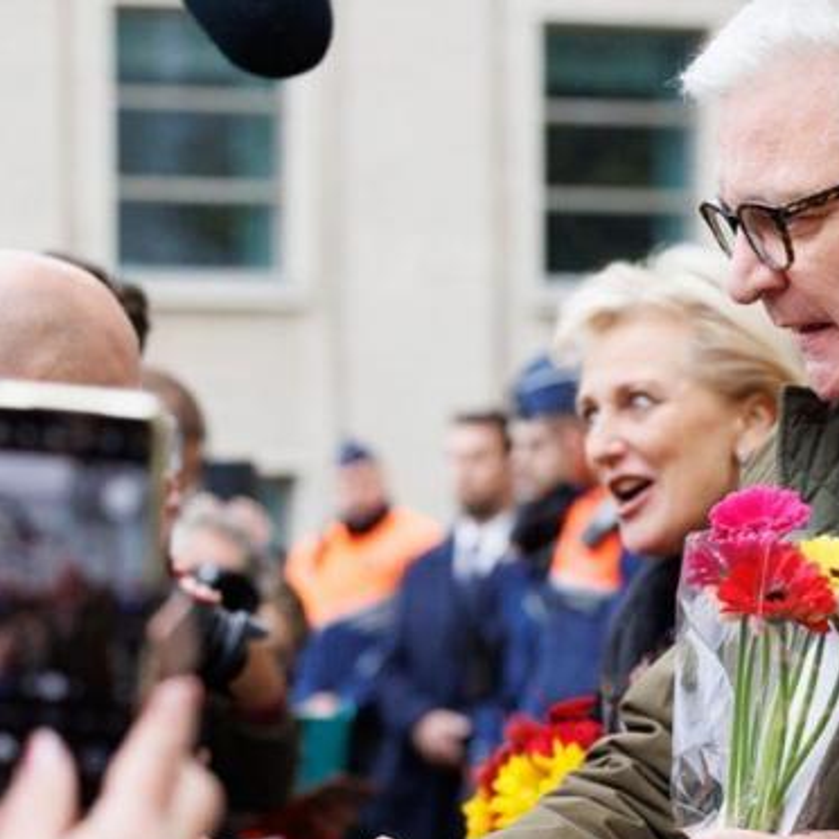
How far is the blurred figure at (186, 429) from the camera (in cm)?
659.8
